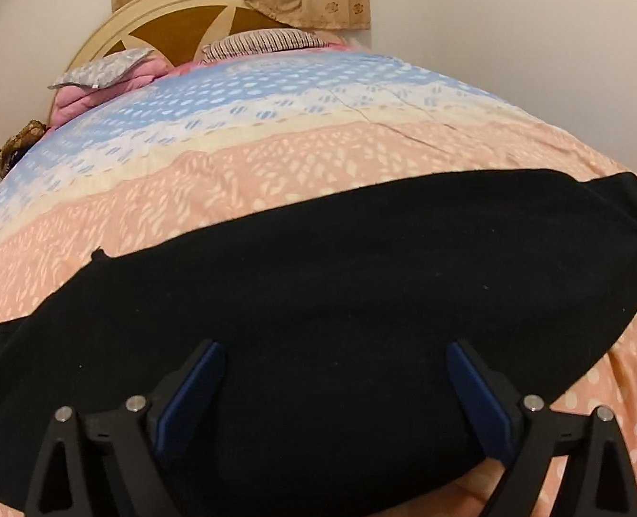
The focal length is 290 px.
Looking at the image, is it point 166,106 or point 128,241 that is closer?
point 128,241

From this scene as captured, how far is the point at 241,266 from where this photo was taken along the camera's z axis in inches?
5.70

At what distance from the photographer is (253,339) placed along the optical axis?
117 millimetres

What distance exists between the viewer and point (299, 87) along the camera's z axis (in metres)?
0.51

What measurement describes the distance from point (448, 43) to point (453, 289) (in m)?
1.91

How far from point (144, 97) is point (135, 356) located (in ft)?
3.03

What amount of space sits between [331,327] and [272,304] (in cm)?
3.0

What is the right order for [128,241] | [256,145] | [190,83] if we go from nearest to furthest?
[128,241] < [256,145] < [190,83]

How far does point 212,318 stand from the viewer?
127 mm

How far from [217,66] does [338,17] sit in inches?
37.65

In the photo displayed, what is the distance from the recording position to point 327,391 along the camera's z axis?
98 mm

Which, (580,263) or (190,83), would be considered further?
(190,83)

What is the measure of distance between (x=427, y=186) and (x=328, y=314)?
0.11 meters

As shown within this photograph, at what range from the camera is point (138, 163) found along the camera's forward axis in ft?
1.04

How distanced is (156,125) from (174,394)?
1.688 feet

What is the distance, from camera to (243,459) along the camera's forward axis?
81 millimetres

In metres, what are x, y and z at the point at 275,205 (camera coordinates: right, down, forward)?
(-0.031, -0.038, 0.203)

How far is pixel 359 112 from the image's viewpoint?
0.38 meters

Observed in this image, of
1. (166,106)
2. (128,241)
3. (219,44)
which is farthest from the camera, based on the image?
(219,44)

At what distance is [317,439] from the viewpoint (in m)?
0.09

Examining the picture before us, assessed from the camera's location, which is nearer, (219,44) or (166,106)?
(166,106)

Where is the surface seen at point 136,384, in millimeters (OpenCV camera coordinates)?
(-86, 58, 107)

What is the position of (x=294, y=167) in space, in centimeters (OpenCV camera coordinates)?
(-2.2, -8.3, 25.4)
